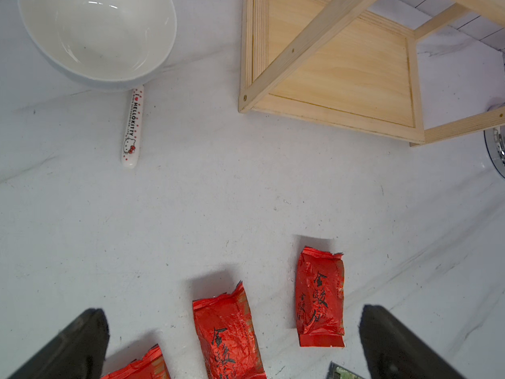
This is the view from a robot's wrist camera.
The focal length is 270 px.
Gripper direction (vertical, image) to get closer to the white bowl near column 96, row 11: up.
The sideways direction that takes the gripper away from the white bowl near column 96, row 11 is right.
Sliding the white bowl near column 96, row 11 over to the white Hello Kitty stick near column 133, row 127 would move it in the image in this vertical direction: down.
